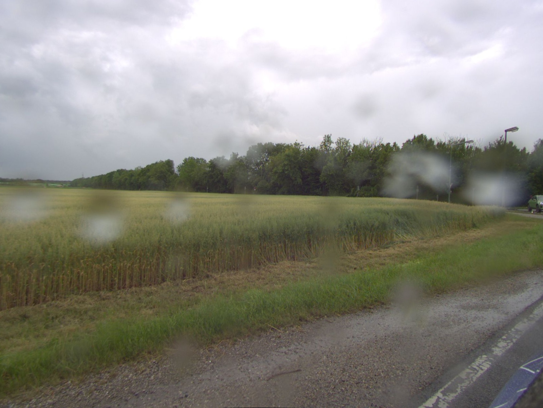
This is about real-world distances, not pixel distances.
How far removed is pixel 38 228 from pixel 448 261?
8649mm

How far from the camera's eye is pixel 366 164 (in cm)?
7319

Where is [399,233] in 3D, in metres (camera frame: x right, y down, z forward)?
(4.95, 1.08, 13.21)

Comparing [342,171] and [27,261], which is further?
[342,171]

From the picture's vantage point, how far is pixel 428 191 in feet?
201

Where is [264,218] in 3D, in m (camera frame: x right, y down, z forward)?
(-0.18, 0.37, 9.11)

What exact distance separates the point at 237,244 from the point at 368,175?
72017 mm

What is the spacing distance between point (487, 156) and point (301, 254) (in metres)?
57.0

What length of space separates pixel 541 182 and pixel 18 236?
65.4 m

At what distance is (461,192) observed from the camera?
57.5 m

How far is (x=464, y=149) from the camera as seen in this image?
185 ft

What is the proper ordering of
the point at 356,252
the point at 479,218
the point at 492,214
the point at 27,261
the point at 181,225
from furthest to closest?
the point at 492,214
the point at 479,218
the point at 356,252
the point at 181,225
the point at 27,261

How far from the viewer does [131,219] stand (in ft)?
26.6

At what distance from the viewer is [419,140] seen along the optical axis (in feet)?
203

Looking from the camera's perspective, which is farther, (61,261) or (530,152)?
(530,152)

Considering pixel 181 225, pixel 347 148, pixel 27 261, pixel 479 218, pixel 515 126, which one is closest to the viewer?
pixel 27 261

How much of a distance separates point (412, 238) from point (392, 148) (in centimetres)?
5859

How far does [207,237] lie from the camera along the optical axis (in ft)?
23.1

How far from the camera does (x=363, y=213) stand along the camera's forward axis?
1130 centimetres

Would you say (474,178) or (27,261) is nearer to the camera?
(27,261)

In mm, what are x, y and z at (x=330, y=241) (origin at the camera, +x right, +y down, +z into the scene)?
(1660, 1018, 9639)

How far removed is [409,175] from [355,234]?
53.7 meters

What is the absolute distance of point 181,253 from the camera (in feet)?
22.3
